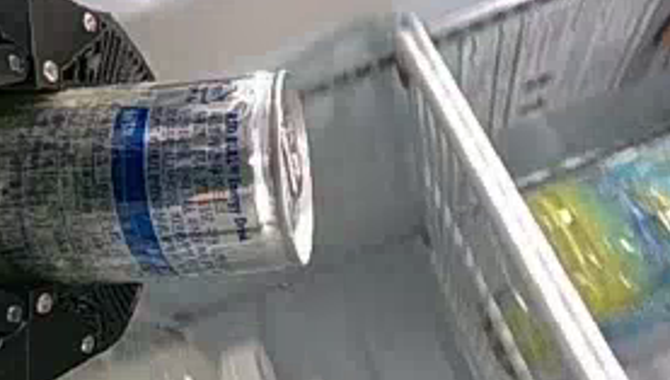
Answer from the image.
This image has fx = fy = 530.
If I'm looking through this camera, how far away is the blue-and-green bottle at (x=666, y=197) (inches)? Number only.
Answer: 8.8
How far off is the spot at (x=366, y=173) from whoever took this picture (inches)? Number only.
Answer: 16.4
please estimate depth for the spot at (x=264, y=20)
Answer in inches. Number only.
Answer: 10.2
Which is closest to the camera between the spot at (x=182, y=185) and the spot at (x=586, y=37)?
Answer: spot at (x=182, y=185)
